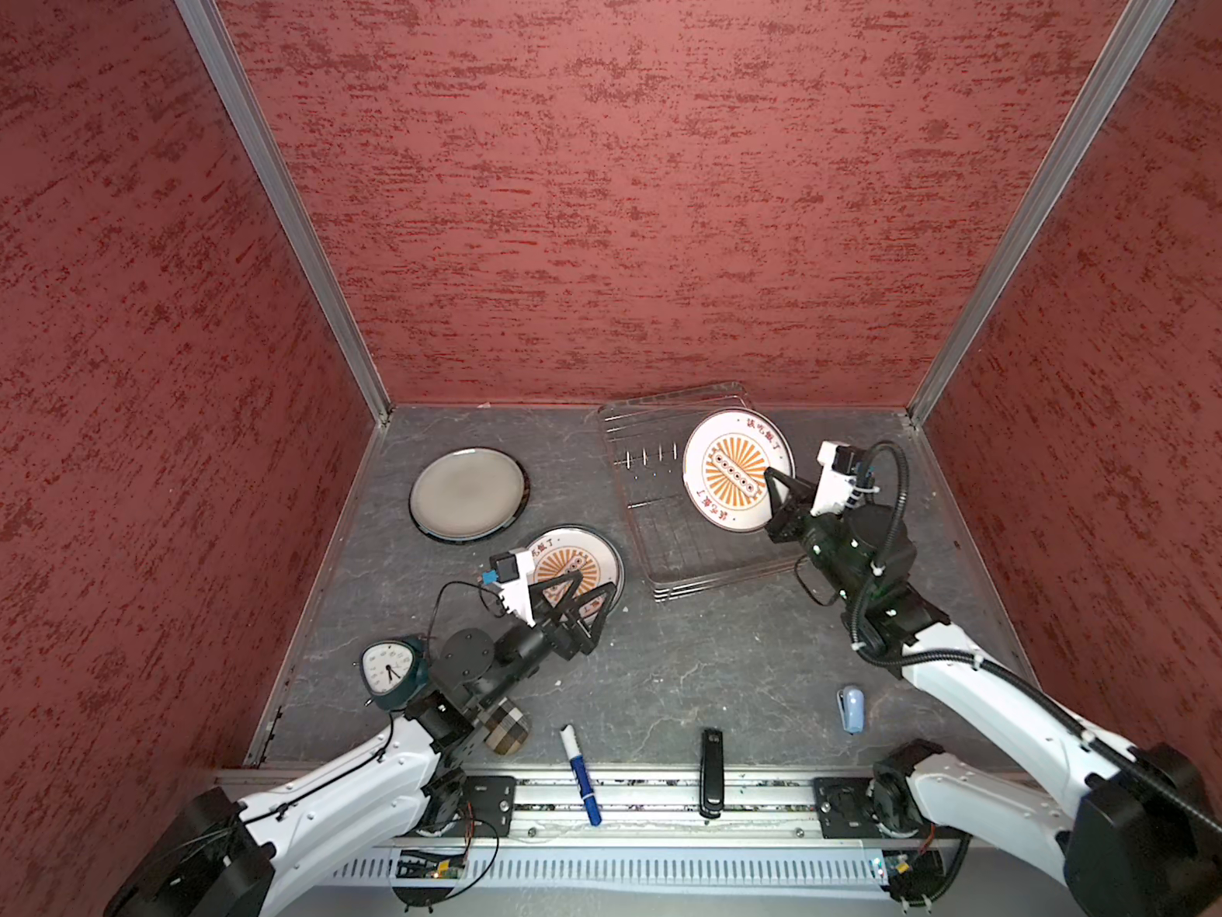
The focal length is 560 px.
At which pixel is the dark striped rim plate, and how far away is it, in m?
(463, 495), 1.055 m
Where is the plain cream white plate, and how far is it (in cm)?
(465, 494), 105.7 cm
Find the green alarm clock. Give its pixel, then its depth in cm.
(400, 668), 83.3 cm
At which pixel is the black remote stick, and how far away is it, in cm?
(711, 743), 78.3 cm
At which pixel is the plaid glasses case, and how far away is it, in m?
(509, 727), 0.786 m
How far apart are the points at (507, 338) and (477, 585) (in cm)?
62.2
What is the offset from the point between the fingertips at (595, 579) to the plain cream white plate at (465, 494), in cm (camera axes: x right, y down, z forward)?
-26.1, -9.5, 30.4
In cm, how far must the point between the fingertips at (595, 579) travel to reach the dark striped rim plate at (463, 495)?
41.2
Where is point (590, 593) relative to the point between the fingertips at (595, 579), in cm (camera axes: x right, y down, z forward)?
-0.2, 0.3, -6.5
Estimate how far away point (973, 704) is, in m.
0.518
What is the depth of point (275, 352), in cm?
90.5
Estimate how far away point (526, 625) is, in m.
0.689
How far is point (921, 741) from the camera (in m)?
0.695
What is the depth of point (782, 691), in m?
0.861
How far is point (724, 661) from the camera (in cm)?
88.7
